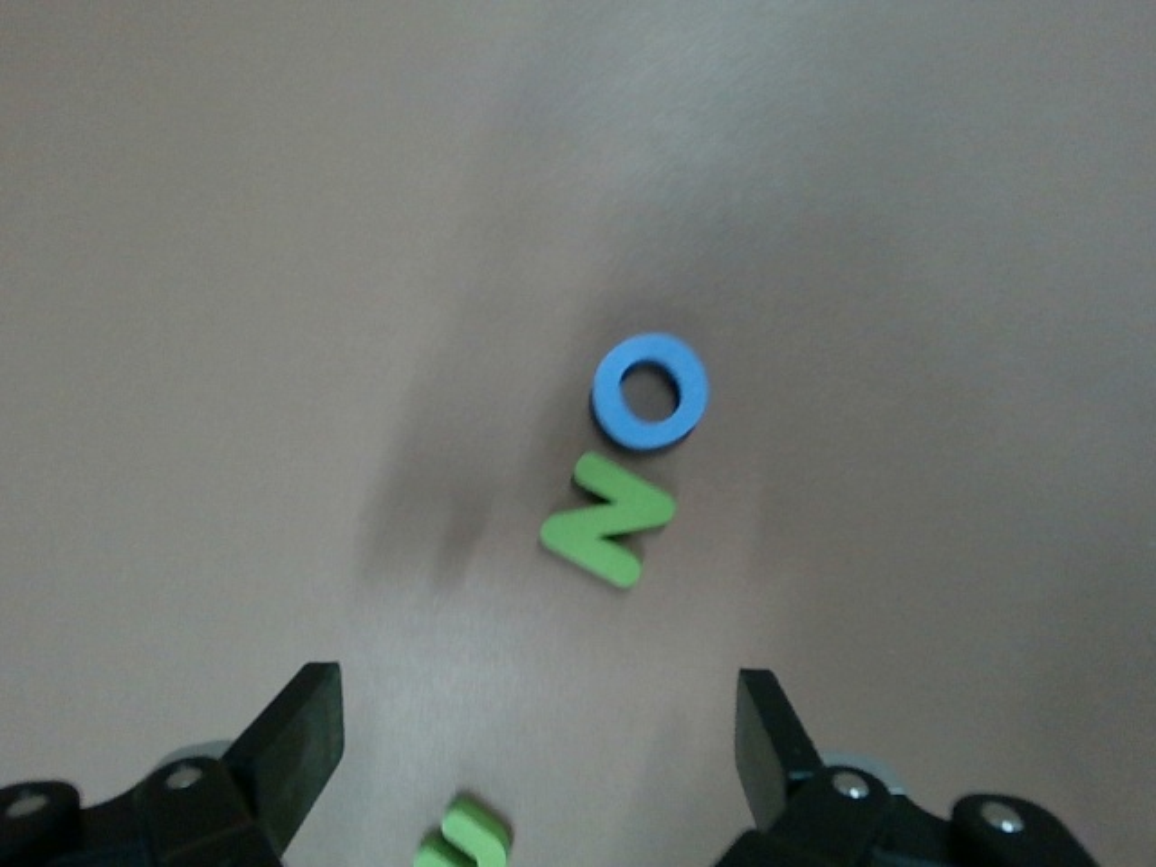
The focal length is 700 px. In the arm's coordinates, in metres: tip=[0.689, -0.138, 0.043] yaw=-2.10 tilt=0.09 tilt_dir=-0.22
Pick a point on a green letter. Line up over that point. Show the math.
Green letter: pixel (461, 837)
Where the gripper would land: (553, 647)
Gap right in the image ≈ -0.029 m
Gap up in the image ≈ -0.054 m
Image right, in the arm's axes = (cos(yaw), sin(yaw)) = (cos(-2.10), sin(-2.10)) = (-0.505, -0.863)
Image up, in the arm's axes = (-sin(yaw), cos(yaw)) = (0.863, -0.505)
Move = gap right × image right + gap up × image up = -0.029 × (-0.505, -0.863) + (-0.054) × (0.863, -0.505) = (-0.032, 0.052) m
Goal = tip + move = (0.689, -0.138) + (-0.032, 0.052) = (0.657, -0.086) m
Distance to move = √((-0.032)² + 0.052²) = 0.061 m
Lined up already (within 0.02 m)? 0.061 ≥ 0.02, so no
